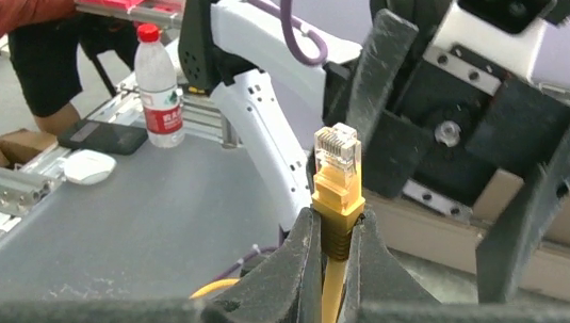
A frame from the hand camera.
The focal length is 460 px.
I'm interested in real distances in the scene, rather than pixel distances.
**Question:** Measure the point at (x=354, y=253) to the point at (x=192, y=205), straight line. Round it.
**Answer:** 71 cm.

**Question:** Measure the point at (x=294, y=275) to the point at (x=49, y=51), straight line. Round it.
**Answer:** 180 cm.

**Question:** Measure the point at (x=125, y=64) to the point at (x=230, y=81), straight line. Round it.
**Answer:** 131 cm.

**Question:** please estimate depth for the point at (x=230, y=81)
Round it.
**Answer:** 55 cm.

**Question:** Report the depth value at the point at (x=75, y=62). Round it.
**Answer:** 175 cm.

